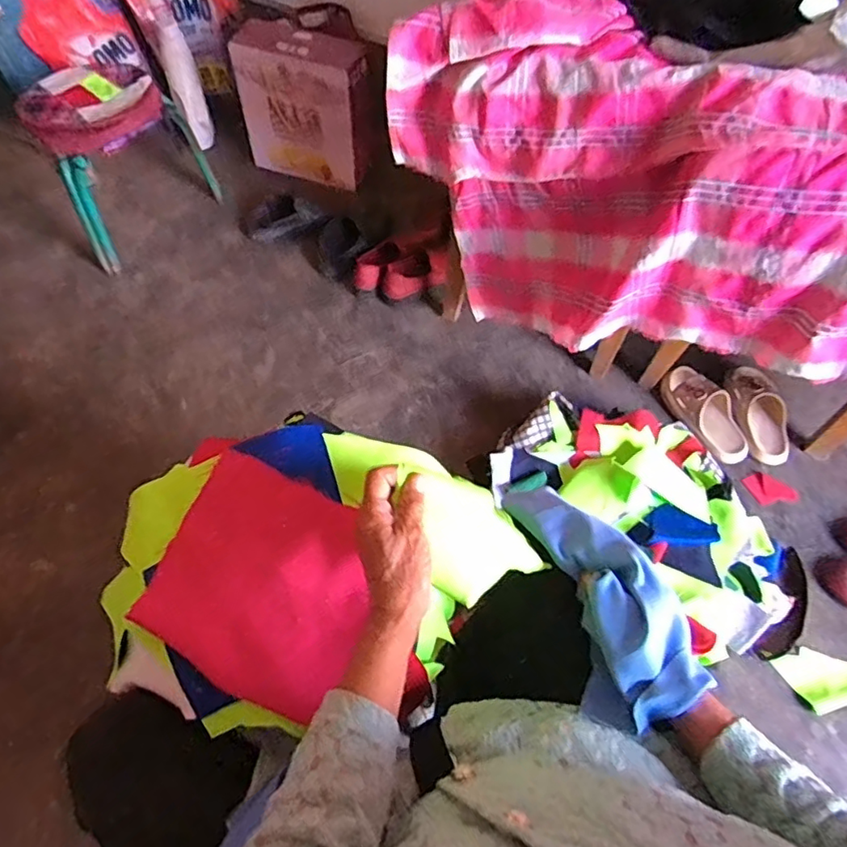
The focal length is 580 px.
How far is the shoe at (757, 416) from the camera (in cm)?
117.3
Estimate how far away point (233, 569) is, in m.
0.546
